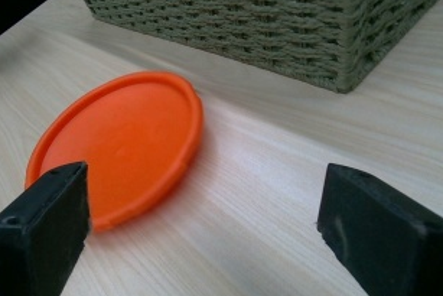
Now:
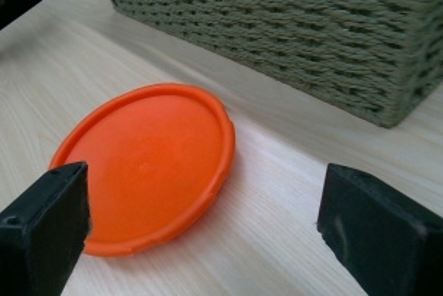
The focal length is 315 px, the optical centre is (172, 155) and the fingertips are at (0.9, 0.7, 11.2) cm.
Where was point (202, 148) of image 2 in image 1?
[174, 126]
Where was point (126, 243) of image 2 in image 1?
[104, 217]
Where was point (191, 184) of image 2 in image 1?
[164, 159]
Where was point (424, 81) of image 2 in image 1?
[373, 46]
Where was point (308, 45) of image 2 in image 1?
[264, 22]
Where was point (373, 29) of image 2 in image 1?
out of view
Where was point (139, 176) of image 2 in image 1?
[116, 160]
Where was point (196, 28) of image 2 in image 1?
[168, 23]
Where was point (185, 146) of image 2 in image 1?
[159, 128]
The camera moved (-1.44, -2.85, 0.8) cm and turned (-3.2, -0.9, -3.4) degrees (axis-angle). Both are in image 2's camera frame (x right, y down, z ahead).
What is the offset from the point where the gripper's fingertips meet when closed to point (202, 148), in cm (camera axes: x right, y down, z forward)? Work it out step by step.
Same point in image 1: (174, 126)
Lens distortion: small
Corrected for the turn = (174, 126) rotated by (3.2, 0.9, 3.4) degrees = (181, 108)
Shift in y = 108 - 148 = -40 px
Pixels from centre = 108 - 155 = -47 px
Depth = (focal length * move down - pixels from centre * move ahead) / shift = (315 * (-2.85) - (-47) * 0.8) / (-40) = (-897.75 - (-37.6)) / (-40) = -860.15 / (-40) = 21.5 cm
Right of the camera = (x - centre x) * depth / focal length = (202 - 172) * 21.5 / 315 = 2.0 cm
Down from the camera = (y - centre y) * depth / focal length = (148 - 155) * 21.5 / 315 = -0.5 cm
From the fingertips = (right, down, depth) - fingertips = (2.0, -0.5, 21.5) - (0.9, 0.7, 11.2) = (1.1, -1.2, 10.3) cm
Between the fingers? no
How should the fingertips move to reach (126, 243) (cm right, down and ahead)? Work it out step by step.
Same point in image 1: (104, 217)
Lens distortion: small
Corrected for the turn = (104, 217) rotated by (3.2, 0.9, 3.4) degrees = (107, 195)
Shift in y = 195 - 243 = -48 px
Pixels from centre = 195 - 155 = 40 px
Depth = (focal length * move down - pixels from centre * move ahead) / shift = (315 * (-2.85) - 40 * 0.8) / (-48) = (-897.75 - 32) / (-48) = -929.75 / (-48) = 19.4 cm
Right of the camera = (x - centre x) * depth / focal length = (126 - 172) * 19.4 / 315 = -2.8 cm
Down from the camera = (y - centre y) * depth / focal length = (243 - 155) * 19.4 / 315 = 5.4 cm
From the fingertips = (right, down, depth) - fingertips = (-2.8, 5.4, 19.4) - (0.9, 0.7, 11.2) = (-3.7, 4.7, 8.2) cm
Between the fingers? no
